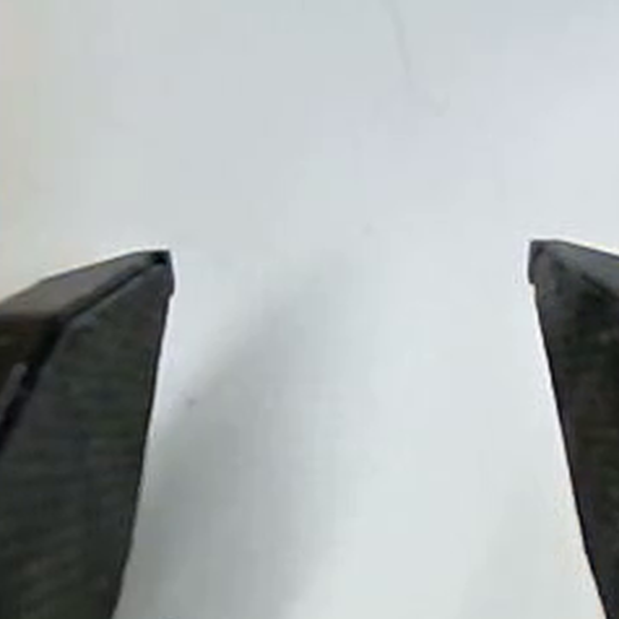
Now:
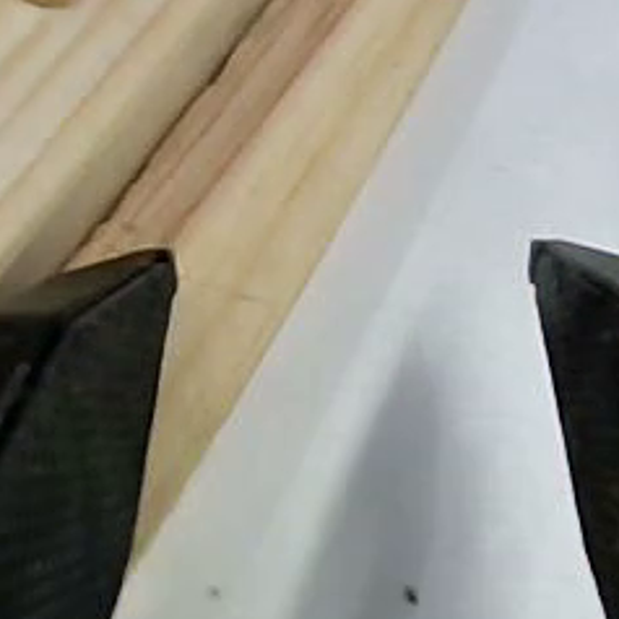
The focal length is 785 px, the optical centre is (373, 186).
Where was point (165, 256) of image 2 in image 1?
on the gripper
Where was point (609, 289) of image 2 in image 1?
on the gripper
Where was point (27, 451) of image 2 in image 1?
on the gripper
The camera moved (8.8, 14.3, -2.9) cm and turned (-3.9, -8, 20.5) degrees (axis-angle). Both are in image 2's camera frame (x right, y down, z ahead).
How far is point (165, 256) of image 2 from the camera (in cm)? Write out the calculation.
In image 1: it moves with the camera, so can't triangulate
Depth by eye ≈ 9.8 cm
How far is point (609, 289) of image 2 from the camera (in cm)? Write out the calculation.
In image 1: it moves with the camera, so can't triangulate
Depth by eye ≈ 7.7 cm
